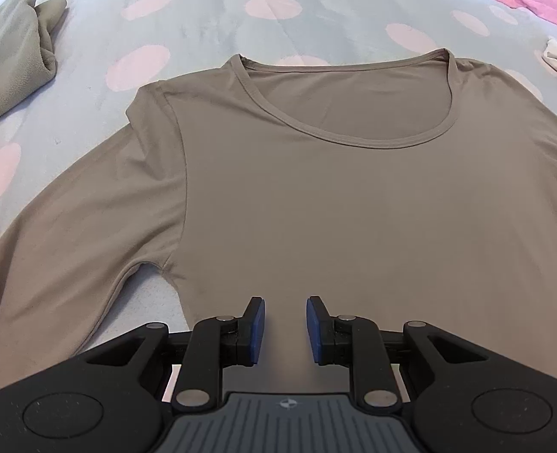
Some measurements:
In this image, the depth of the point at (453,83) is roughly 292 millimeters.
The distance between the camera and the point at (497,252) comes out to 218 millimeters.
The point at (385,34) sits 325 millimeters from the camera.
The photo places the point at (47,339) at a depth of 180 millimeters.
The point at (20,145) is at a depth of 241 millimeters.
